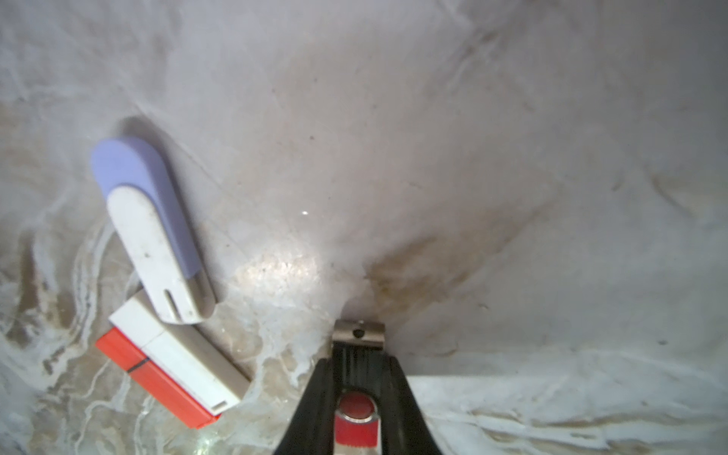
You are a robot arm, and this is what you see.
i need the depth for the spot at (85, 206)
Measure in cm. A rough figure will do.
9cm
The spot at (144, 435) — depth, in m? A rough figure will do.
0.13m
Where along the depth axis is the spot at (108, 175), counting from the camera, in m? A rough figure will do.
0.07m
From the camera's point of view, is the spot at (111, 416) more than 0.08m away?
yes
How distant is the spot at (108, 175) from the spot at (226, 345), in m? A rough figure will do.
0.07m
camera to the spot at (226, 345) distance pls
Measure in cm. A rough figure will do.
10cm
